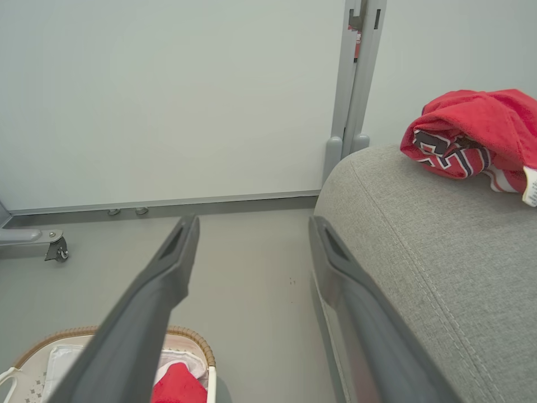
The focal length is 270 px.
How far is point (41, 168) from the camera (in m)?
0.767
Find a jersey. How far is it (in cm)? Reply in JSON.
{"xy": [489, 135], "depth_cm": 24.6}
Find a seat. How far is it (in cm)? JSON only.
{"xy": [445, 262], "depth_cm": 24.6}
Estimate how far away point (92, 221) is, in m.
0.925
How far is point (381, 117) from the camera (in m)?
0.688
